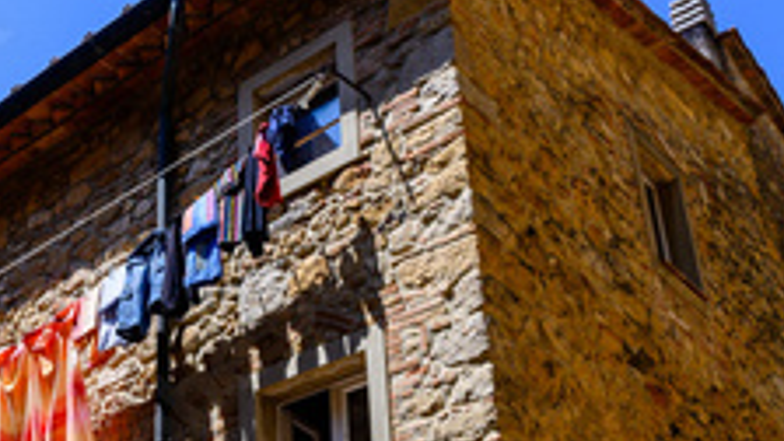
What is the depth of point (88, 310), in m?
8.227
